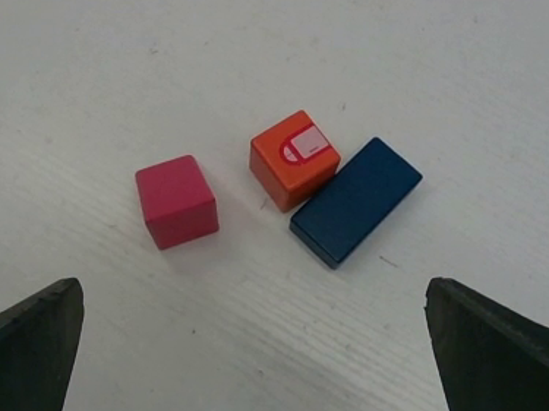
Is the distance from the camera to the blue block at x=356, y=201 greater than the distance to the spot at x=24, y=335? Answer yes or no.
Yes
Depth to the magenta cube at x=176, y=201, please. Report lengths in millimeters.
About 235 mm from the camera.
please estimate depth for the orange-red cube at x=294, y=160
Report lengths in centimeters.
I'd estimate 24.8 cm.
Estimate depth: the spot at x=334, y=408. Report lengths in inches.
The spot at x=334, y=408 sits about 9.5 in away.
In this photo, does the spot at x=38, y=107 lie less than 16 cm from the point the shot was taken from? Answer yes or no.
No
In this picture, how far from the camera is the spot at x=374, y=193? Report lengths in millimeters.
The camera is 261 mm from the spot at x=374, y=193.
